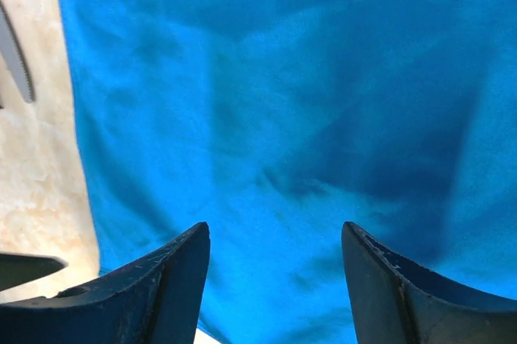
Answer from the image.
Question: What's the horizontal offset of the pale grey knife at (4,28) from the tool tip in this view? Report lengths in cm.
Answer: Should be 19 centimeters left.

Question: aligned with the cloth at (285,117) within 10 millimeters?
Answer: Nope.

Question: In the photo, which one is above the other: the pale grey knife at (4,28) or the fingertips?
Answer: In the photo, the pale grey knife at (4,28) is above the fingertips.

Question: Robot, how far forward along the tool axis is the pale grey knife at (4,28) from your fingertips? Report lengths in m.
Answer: Around 0.15 meters to go.

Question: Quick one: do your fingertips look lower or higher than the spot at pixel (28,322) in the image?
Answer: In the image, the fingertips appear higher than the spot at pixel (28,322).

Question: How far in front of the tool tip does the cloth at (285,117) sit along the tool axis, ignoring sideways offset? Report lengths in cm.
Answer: 5 centimeters or so.

